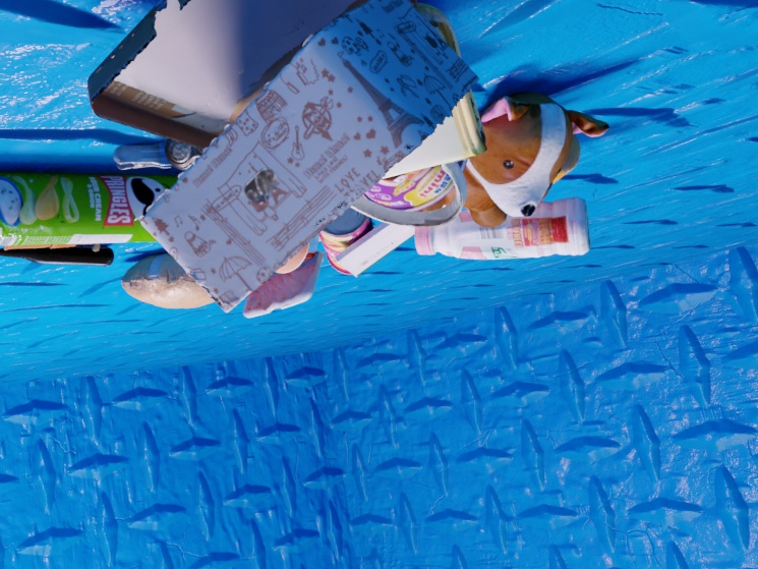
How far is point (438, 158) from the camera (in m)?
0.655
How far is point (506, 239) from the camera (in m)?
1.071
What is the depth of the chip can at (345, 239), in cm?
117.2
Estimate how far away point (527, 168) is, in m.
0.845
